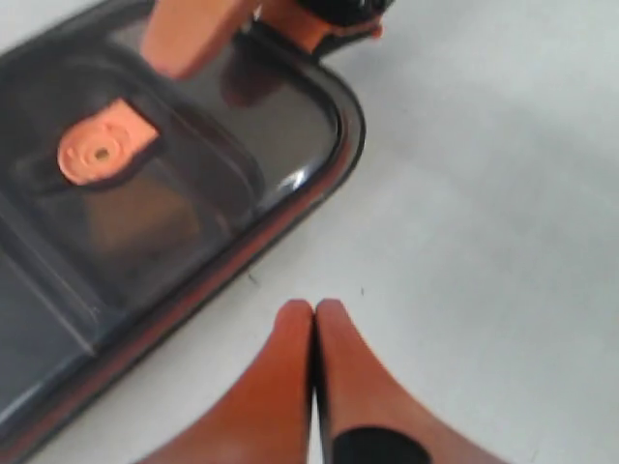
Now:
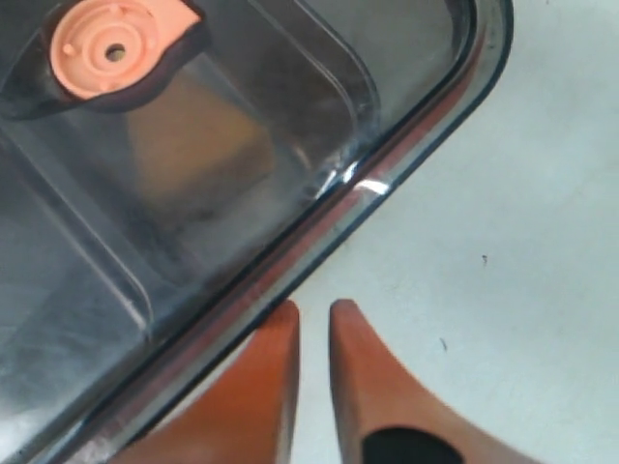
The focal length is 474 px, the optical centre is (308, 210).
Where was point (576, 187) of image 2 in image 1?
[427, 236]
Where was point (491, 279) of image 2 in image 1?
[364, 308]
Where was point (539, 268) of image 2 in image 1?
[400, 298]
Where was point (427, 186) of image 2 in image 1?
[315, 239]
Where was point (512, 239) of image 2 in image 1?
[379, 277]
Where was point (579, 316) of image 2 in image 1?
[431, 333]
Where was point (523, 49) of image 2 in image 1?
[387, 136]
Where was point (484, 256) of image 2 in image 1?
[358, 291]
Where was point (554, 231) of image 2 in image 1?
[411, 270]
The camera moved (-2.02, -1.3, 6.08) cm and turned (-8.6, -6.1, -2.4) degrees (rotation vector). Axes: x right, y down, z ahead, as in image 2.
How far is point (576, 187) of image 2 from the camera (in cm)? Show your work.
Same point in image 1: (427, 236)
Lens distortion: small
Without the rotation = (427, 236) rotated by (8.6, 6.1, 2.4) degrees = (483, 171)
Shift in x = 483 − 576 = -93 px
Pixels from centre = 483 − 308 = 175 px
Depth = (focal length × move right − pixels from centre × move ahead) / shift = (474 × (-2.02) − 175 × 6.08) / (-93) = (-957.48 − 1064) / (-93) = -2021.48 / (-93) = 21.7 cm
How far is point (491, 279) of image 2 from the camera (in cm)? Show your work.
Same point in image 1: (364, 308)
Lens distortion: small
Without the rotation = (364, 308) rotated by (8.6, 6.1, 2.4) degrees = (412, 240)
Shift in x = 412 − 491 = -79 px
Pixels from centre = 412 − 308 = 104 px
Depth = (focal length × move right − pixels from centre × move ahead) / shift = (474 × (-2.02) − 104 × 6.08) / (-79) = (-957.48 − 632.32) / (-79) = -1589.8 / (-79) = 20.1 cm
